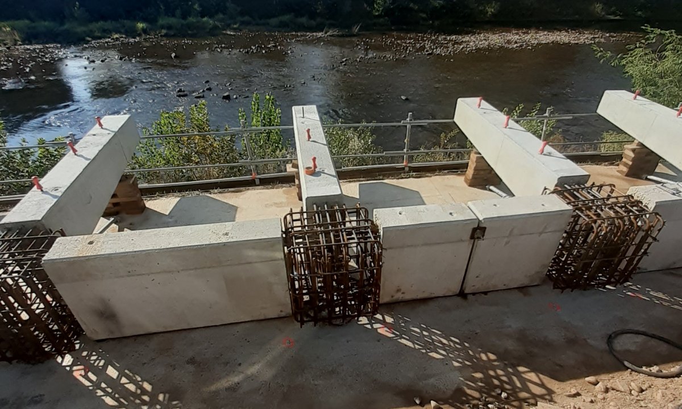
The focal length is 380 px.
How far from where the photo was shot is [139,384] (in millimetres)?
3809

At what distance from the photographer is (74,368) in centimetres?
395

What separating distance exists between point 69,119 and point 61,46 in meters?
16.2

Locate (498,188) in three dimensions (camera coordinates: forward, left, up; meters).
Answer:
(7.32, -3.00, 0.30)

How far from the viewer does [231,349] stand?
4.11 metres

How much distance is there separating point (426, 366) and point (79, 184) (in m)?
4.52

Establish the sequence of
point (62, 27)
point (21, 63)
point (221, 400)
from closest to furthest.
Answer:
point (221, 400) → point (21, 63) → point (62, 27)

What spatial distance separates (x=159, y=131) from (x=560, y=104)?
1775 centimetres

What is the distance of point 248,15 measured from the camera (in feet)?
119

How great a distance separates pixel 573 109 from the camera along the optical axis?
17922mm

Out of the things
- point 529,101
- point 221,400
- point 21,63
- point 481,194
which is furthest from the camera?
point 21,63

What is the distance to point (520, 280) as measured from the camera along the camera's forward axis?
4.72 m

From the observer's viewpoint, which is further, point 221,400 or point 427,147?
point 427,147

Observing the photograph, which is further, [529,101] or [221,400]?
[529,101]

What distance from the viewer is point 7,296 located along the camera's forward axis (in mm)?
3602

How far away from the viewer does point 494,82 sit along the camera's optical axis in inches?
842

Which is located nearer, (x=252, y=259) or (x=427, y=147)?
(x=252, y=259)

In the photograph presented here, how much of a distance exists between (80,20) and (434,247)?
4081cm

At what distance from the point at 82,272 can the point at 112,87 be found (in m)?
21.6

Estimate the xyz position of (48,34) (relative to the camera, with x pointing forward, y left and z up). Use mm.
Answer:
(30703, 23436, 13597)

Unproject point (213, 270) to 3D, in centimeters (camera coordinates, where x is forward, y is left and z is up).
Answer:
(387, 129, -67)

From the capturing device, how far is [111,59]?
2592cm

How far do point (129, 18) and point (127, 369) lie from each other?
1550 inches
